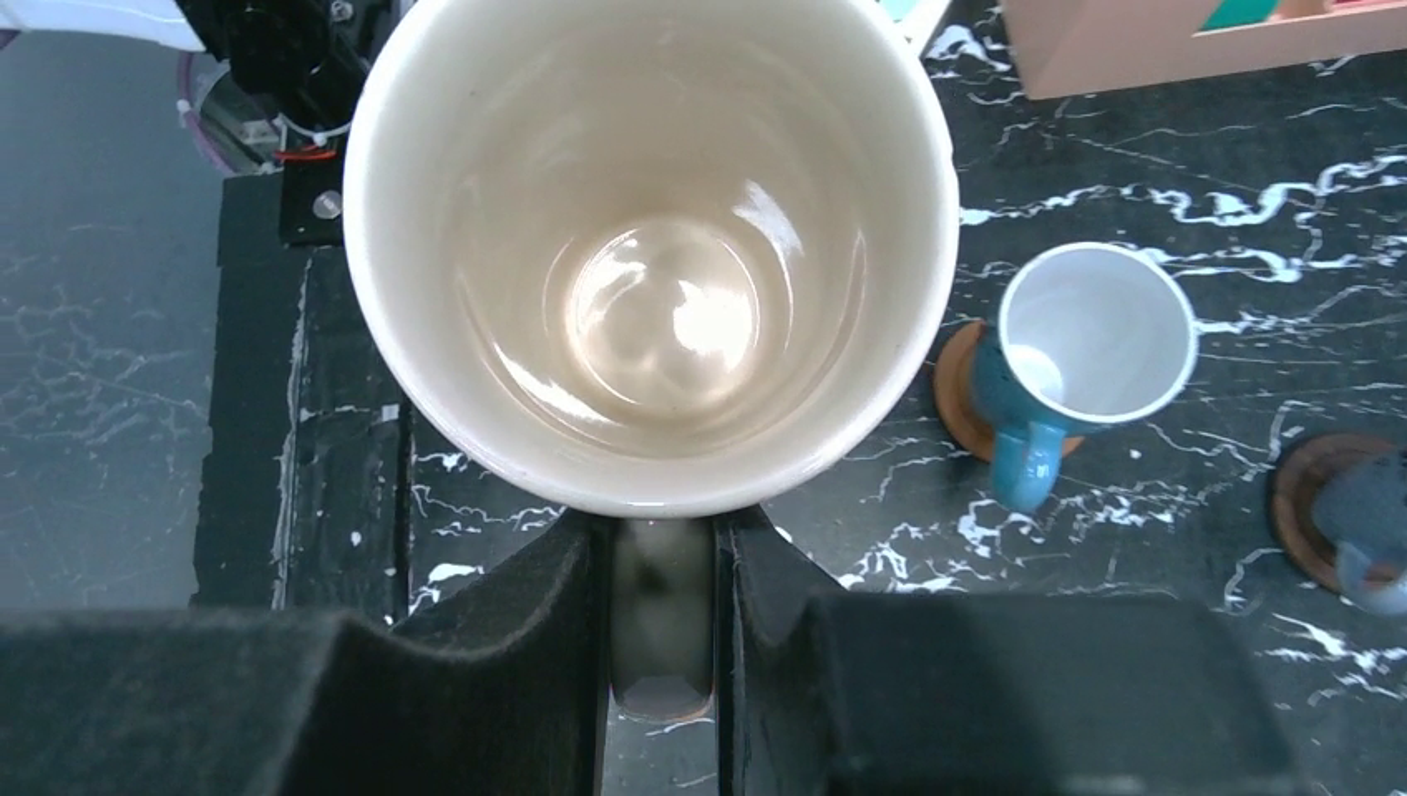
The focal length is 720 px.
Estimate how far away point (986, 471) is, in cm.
40.2
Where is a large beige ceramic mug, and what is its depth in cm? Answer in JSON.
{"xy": [652, 219], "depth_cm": 15.4}
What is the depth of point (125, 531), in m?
0.418
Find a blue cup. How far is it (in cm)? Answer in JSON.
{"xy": [1087, 349], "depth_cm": 33.4}
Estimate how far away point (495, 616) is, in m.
0.075
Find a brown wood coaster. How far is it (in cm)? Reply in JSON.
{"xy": [969, 430], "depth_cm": 40.0}
